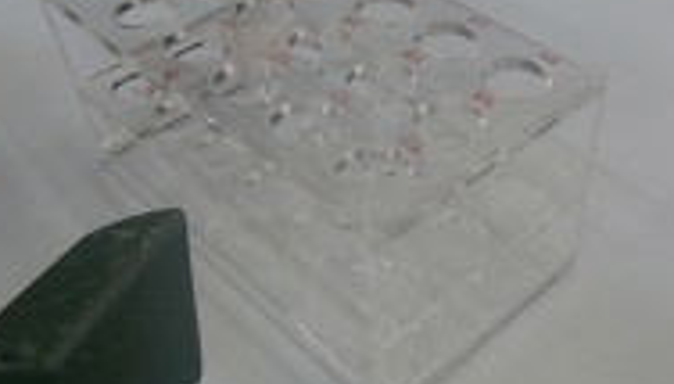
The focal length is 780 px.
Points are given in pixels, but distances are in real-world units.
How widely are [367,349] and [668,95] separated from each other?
162 millimetres

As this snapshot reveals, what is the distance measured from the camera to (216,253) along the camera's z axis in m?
0.25

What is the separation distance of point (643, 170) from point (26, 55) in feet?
0.83

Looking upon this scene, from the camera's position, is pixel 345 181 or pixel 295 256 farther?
pixel 295 256

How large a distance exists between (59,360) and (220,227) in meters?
0.19

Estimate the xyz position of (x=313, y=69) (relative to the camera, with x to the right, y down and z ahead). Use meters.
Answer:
(-0.005, -0.031, 0.205)

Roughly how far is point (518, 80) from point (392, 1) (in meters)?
0.05

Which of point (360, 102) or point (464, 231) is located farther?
point (464, 231)

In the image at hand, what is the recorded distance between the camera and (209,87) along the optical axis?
8.02 inches

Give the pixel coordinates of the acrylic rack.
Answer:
[417, 217]

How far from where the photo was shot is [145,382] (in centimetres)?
8.8

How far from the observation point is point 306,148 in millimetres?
183

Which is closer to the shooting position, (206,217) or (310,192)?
(310,192)

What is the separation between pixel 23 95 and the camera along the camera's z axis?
327mm

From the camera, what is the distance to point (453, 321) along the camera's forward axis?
0.22 metres

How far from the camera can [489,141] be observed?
0.17m

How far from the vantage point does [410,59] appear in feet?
0.66

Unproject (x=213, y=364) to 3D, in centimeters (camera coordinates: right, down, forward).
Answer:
(-3.5, 4.9, 22.3)
